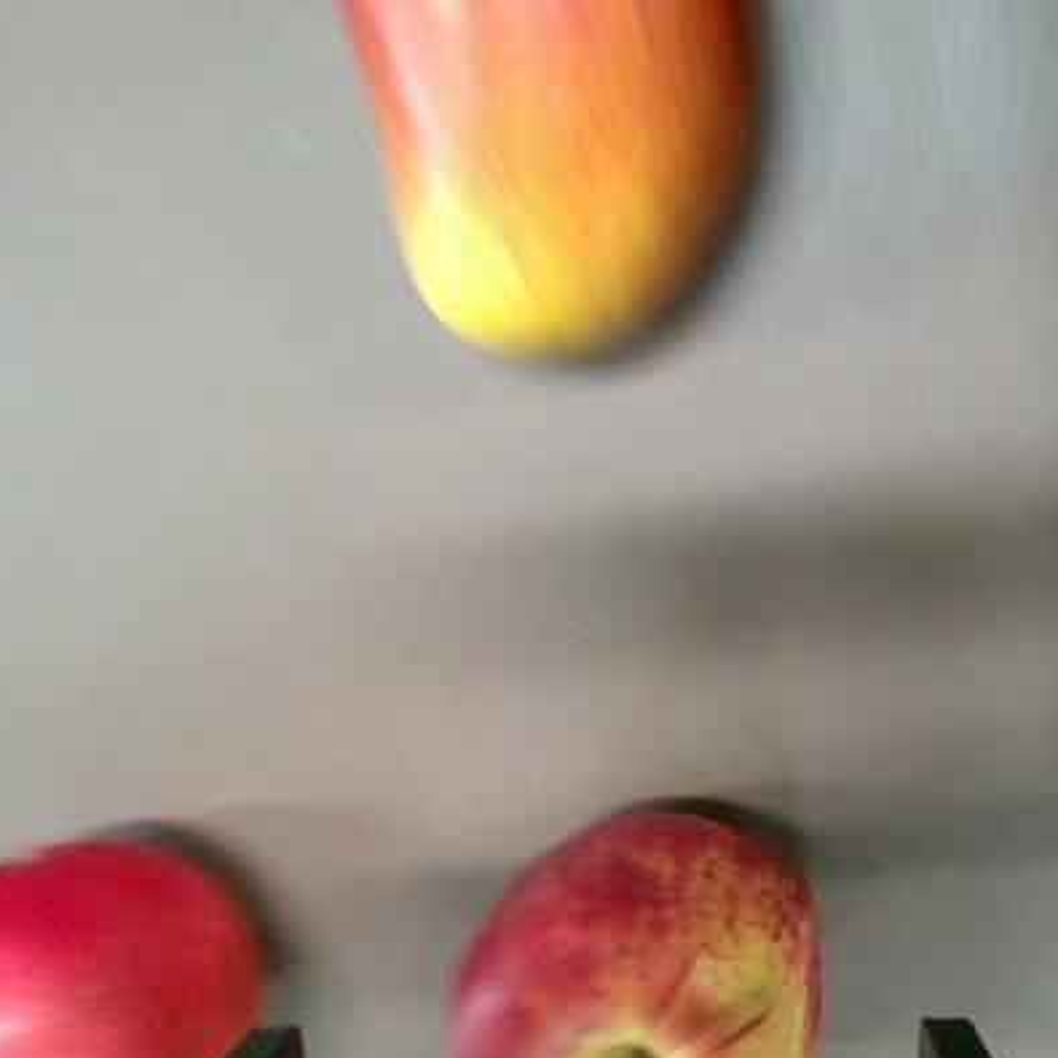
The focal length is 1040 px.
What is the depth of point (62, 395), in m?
0.213
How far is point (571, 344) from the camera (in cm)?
16.4
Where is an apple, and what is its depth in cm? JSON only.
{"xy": [636, 1003], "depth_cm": 17.6}
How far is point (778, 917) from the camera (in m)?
0.192
